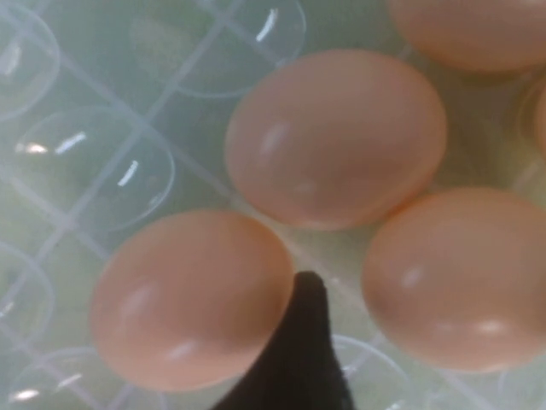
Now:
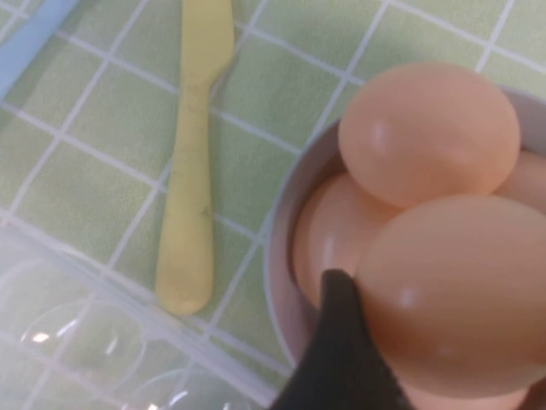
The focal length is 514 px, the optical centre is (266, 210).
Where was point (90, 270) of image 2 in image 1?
out of view
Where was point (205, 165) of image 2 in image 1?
out of view
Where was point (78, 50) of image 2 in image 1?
out of view
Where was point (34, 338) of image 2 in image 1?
out of view
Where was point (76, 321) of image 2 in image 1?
out of view
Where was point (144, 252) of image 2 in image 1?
out of view
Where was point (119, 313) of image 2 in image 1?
out of view
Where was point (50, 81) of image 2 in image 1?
out of view
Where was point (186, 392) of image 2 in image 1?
out of view
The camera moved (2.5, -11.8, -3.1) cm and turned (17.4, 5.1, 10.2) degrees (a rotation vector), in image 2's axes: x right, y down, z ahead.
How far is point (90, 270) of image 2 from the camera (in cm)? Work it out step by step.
In image 1: out of view, so can't triangulate
Estimated depth ~ 21.0 cm
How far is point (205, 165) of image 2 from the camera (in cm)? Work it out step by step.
In image 1: out of view, so can't triangulate
Estimated depth ~ 21.4 cm
